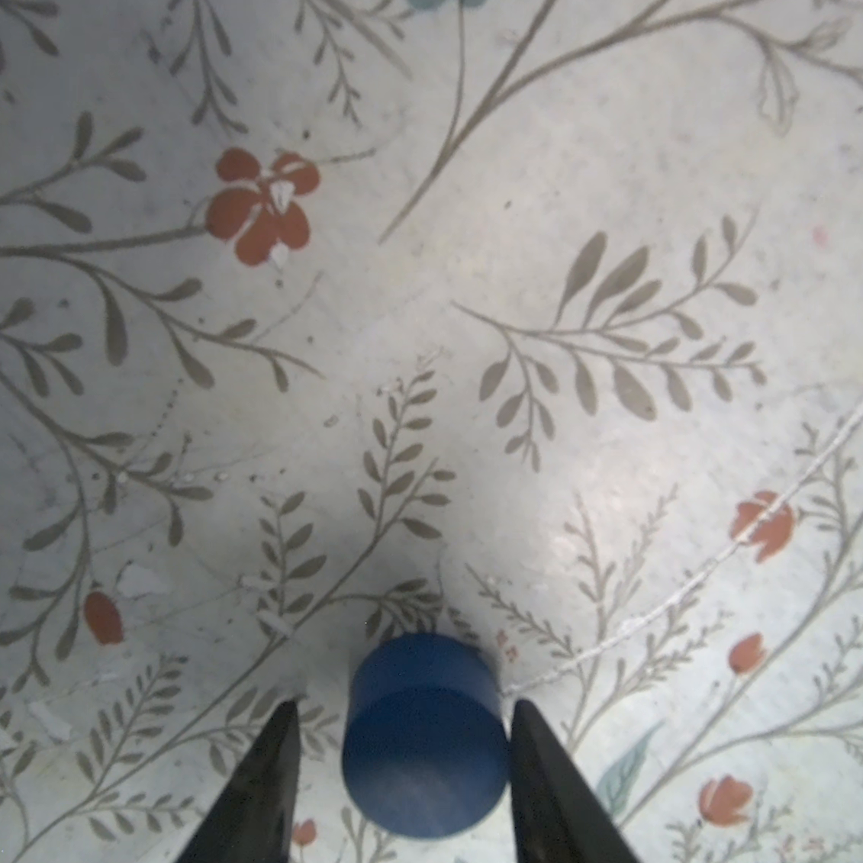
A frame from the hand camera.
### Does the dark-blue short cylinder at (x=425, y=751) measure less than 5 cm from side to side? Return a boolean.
true

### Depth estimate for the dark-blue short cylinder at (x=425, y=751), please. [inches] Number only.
3

